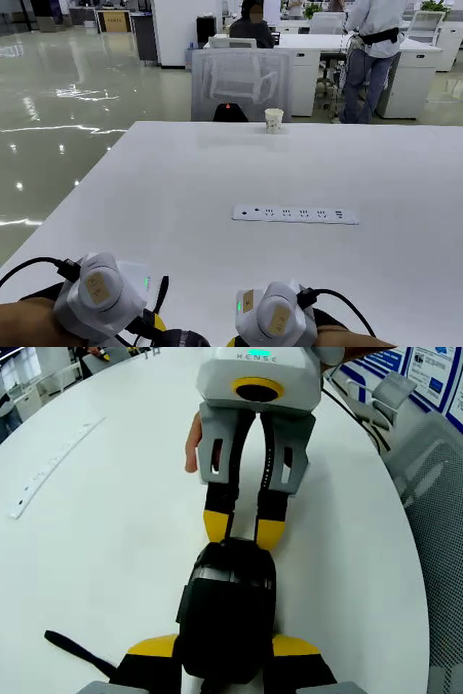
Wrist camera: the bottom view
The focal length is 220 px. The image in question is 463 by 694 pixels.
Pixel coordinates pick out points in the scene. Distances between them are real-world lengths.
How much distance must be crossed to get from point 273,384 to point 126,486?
0.754ft

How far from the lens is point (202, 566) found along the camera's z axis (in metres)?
0.10

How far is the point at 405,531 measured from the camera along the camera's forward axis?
0.23 m

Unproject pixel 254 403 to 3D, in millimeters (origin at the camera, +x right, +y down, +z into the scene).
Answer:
(15, -80, 133)

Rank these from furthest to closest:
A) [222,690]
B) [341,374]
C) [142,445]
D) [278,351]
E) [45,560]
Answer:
1. [341,374]
2. [142,445]
3. [45,560]
4. [222,690]
5. [278,351]

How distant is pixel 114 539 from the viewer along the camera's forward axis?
210 millimetres

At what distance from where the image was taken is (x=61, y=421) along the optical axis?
0.44 metres

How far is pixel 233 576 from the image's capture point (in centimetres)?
9.7

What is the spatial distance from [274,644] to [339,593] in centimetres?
12.7

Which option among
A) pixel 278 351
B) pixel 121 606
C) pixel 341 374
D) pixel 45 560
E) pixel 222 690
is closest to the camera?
pixel 278 351

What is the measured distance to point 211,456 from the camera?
0.534 feet

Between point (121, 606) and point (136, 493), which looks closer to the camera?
point (121, 606)

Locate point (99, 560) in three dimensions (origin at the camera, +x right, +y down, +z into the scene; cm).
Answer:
(-13.8, 3.9, 19.4)

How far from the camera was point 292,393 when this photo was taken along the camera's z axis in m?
0.10

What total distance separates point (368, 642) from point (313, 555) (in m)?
0.11

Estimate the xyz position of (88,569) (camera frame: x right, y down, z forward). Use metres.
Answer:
(-0.150, 0.048, 0.186)

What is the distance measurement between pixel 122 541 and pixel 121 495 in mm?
72

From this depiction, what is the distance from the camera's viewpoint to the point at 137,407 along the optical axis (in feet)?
1.41

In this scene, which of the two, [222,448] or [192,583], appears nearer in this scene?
[192,583]

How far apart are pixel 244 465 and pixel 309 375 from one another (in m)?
0.20

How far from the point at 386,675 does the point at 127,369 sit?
1.29 meters

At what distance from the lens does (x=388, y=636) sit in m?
0.15

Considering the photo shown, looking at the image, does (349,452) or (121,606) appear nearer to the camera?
(121,606)
